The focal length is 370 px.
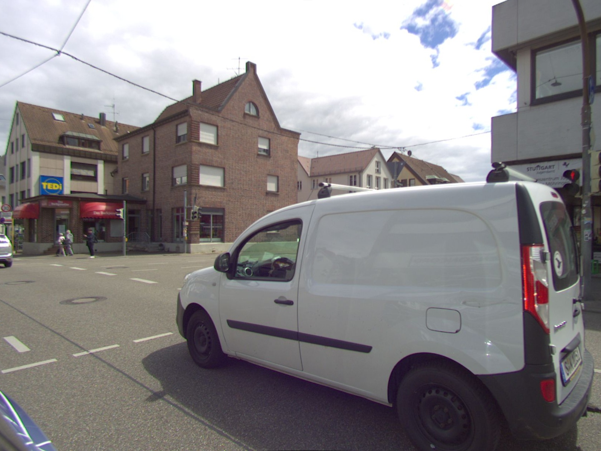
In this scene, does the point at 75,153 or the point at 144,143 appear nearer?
the point at 144,143

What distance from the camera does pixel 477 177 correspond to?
2.46 m

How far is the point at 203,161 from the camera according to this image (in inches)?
1043

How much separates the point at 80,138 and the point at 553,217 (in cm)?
4825

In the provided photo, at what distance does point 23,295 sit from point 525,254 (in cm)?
1043

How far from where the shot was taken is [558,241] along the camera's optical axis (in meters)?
1.94

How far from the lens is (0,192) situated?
177 feet

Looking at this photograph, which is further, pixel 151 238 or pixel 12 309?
pixel 151 238

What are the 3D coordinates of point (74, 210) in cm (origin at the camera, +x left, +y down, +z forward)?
(1597, -106, 2696)

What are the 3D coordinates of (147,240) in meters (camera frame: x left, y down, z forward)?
(12.30, 1.20, 30.49)

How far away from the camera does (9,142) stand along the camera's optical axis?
45206 millimetres

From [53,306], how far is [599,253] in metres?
8.87

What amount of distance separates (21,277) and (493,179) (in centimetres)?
1490

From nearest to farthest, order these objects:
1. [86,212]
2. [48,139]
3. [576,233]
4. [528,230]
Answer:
[576,233], [528,230], [86,212], [48,139]

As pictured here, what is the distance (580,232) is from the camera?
1.90 m

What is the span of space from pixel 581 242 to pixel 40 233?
32.0m

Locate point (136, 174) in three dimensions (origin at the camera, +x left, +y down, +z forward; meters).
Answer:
(13.66, -4.18, 31.64)

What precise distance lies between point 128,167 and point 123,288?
25732 millimetres

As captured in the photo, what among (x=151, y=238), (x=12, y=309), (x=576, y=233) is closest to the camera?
(x=576, y=233)

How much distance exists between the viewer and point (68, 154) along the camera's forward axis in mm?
40257

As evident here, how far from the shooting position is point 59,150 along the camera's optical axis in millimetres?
39673

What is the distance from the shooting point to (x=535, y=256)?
78.3 inches

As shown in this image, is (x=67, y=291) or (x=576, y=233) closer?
(x=576, y=233)
